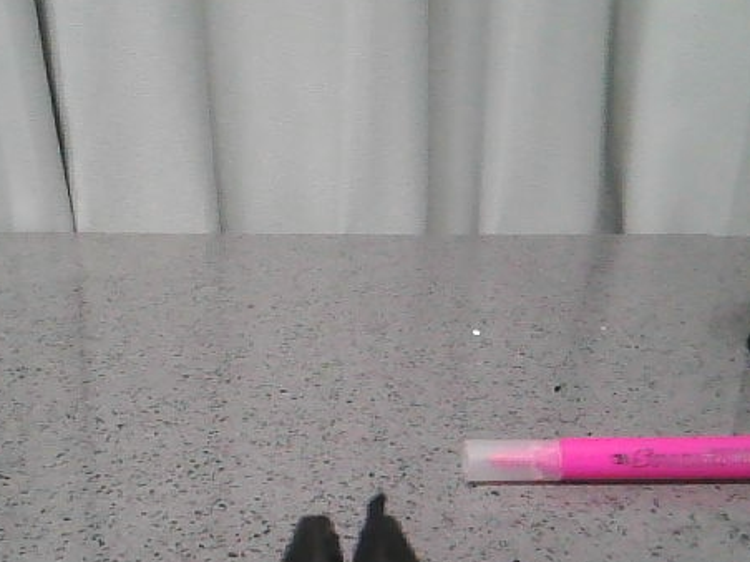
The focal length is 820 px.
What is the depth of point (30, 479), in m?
0.30
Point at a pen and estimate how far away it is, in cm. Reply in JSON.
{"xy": [641, 458], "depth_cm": 30.2}
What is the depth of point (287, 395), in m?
0.37
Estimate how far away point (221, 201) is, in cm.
63.8
